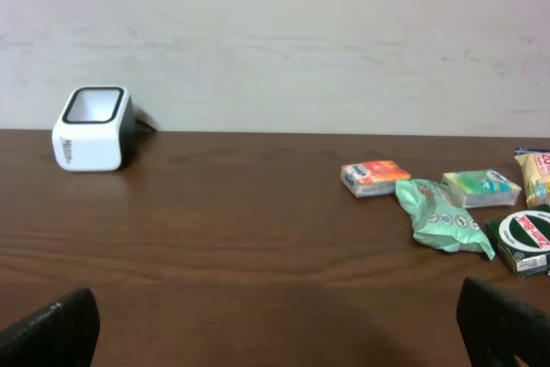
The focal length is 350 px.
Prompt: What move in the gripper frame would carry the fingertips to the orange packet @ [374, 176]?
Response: The gripper should go 12.8 centimetres right, 10.1 centimetres down and 33.8 centimetres forward.

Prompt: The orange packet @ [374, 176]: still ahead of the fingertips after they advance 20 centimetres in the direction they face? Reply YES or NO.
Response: YES

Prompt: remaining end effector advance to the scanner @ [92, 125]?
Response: 36.9 centimetres ahead.

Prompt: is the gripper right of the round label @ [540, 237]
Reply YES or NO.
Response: NO

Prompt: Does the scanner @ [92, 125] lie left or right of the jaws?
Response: Should be left.

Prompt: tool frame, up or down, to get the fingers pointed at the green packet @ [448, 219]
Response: In the end effector's frame, pointing straight at the green packet @ [448, 219] requires the gripper to move down.

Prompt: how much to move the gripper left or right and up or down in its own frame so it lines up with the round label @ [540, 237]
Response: Aligning the claw with the round label @ [540, 237] in the end effector's frame takes 25.9 centimetres right and 11.4 centimetres down.

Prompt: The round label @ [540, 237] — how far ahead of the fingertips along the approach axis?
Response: I'd say 21.7 centimetres.

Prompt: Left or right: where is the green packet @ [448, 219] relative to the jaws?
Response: Hmm, right.

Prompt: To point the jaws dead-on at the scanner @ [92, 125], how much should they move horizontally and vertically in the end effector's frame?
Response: The alignment correction needed for the scanner @ [92, 125] in the gripper's frame is 23.1 centimetres left and 4.5 centimetres down.

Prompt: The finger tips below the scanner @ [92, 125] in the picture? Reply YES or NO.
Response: YES.

